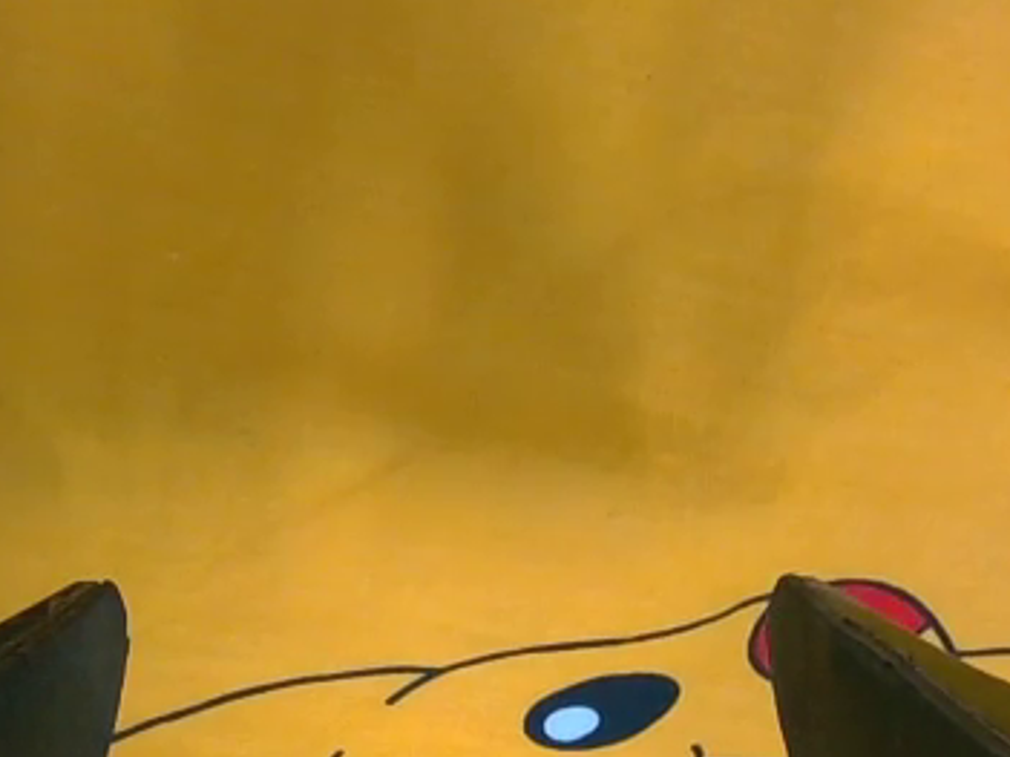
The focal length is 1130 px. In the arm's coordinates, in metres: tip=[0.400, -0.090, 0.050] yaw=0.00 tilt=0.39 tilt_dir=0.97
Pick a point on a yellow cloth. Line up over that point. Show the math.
Yellow cloth: pixel (441, 214)
Spot straight below the gripper: (402, 491)
Offset right in the image ~ 0.006 m
Offset up in the image ~ 0.044 m
Image right, in the arm's axes = (cos(yaw), sin(yaw)) = (cos(0.00), sin(0.00)) = (1.000, 0.000)
Image up, in the arm's axes = (-sin(yaw), cos(yaw)) = (0.000, 1.000)
Move = offset right * image right + offset up * image up = 0.006 * (1.000, 0.000) + 0.044 * (0.000, 1.000) = (0.006, 0.044) m
New position = tip + move = (0.400, -0.090) + (0.006, 0.044) = (0.406, -0.046) m
Distance to move = sqrt(0.006**2 + 0.044**2) = 0.044 m
Lined up already (within 0.02 m)? 0.044 >= 0.02, so no
